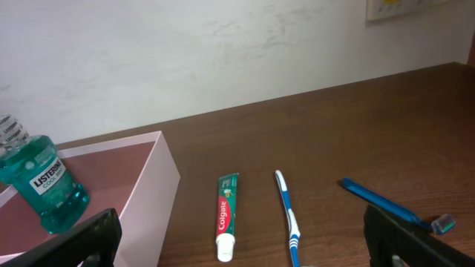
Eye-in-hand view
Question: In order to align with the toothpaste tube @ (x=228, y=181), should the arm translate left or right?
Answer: left

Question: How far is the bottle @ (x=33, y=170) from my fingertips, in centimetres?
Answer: roughly 33.8cm

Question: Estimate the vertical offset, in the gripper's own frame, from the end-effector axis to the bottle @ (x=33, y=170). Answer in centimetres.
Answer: 10.2cm down

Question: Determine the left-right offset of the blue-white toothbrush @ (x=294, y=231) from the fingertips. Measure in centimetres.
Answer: 6.4cm to the right

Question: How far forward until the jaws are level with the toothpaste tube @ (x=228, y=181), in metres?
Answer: roughly 0.225m

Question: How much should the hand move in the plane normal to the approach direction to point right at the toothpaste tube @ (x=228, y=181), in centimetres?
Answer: 1.2cm to the left; 14.4cm down

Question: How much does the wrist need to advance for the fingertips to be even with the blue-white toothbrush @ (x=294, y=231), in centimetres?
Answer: roughly 12.3cm

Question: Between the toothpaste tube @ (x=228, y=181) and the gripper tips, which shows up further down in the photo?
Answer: the gripper tips

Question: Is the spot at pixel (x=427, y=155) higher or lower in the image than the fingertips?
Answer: higher

